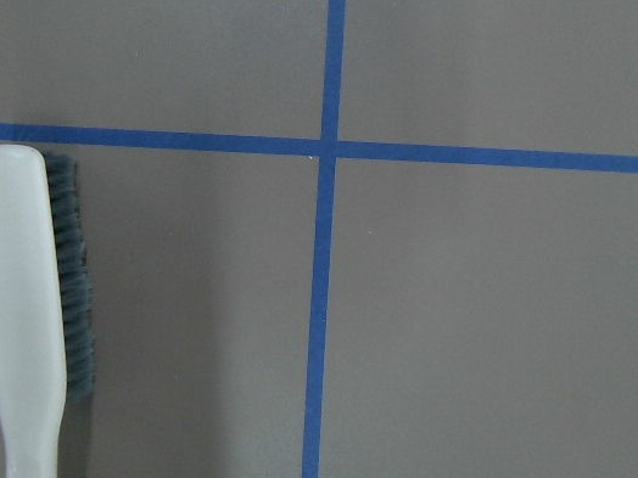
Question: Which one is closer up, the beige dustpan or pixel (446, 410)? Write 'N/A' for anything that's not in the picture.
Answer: N/A

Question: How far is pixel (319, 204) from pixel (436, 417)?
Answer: 145 millimeters.

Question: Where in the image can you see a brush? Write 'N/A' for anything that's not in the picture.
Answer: (23, 326)

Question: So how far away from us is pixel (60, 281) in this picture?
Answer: 323 millimeters.

